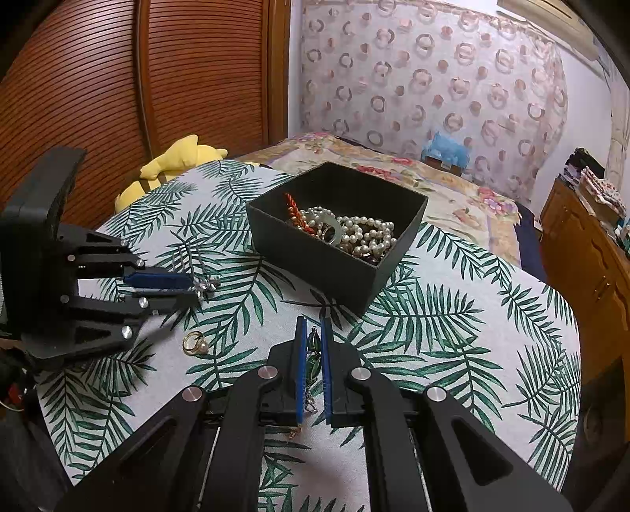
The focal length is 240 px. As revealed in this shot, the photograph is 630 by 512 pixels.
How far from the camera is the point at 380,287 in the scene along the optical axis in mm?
198

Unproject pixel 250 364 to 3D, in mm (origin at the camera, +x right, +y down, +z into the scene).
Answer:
(-46, 72, 163)

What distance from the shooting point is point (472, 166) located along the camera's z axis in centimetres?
153.3

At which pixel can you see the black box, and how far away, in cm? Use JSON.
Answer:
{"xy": [335, 252], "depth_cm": 16.7}

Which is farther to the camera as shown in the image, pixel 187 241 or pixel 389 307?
pixel 187 241

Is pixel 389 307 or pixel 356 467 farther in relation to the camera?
pixel 389 307

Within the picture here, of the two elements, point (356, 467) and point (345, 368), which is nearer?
point (345, 368)

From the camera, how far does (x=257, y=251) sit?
24.0 centimetres

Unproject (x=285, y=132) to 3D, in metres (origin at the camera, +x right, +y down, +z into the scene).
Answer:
(-0.289, -1.357, 2.208)

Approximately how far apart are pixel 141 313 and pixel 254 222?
0.12 metres

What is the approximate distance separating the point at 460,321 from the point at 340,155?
1.24 m

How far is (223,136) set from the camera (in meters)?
1.03

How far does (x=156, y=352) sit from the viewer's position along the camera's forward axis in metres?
0.16

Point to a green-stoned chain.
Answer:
[314,355]

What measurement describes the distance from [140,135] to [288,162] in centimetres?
68.5

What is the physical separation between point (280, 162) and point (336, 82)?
4.347 feet

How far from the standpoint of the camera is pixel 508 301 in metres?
0.20

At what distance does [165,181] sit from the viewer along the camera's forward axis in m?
0.60

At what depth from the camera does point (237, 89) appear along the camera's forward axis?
941 millimetres
